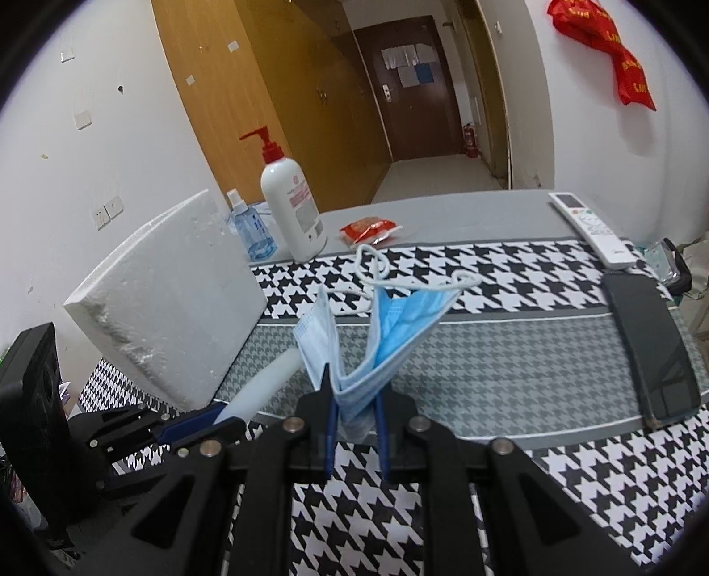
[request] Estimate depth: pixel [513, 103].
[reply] 1169 mm
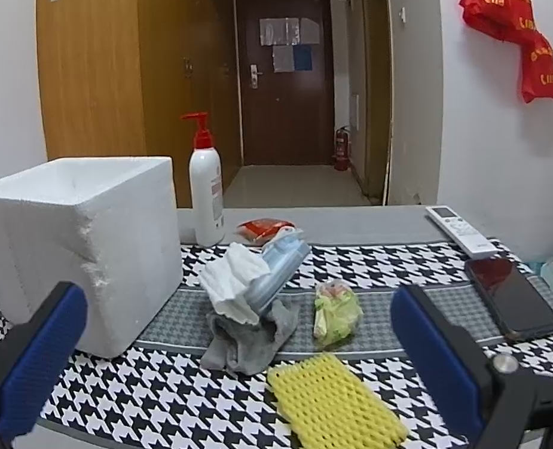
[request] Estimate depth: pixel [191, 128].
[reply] 2208 mm
